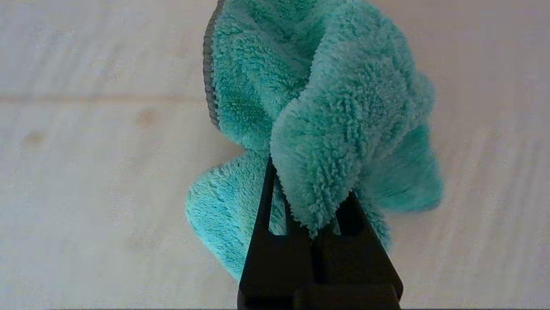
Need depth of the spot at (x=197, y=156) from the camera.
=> Looks like 14.6 cm.
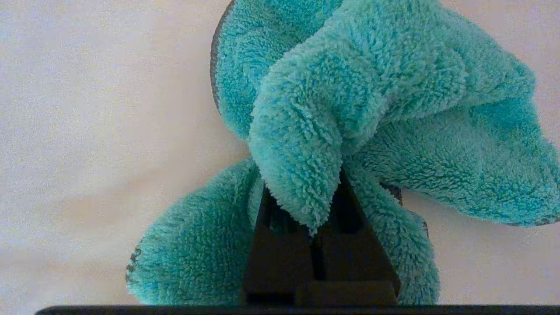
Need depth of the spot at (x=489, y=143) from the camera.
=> Looks like 11.9 cm.
